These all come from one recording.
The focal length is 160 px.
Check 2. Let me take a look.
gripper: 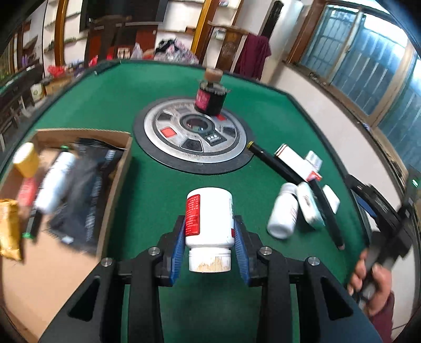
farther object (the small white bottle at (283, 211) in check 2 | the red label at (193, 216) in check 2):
the small white bottle
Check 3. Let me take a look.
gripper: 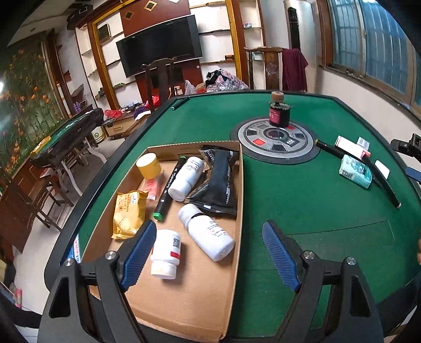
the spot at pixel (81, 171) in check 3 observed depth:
1.866 m
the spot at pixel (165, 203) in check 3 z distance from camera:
0.241 m
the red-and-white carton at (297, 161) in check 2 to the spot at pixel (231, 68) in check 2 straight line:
1.147 m
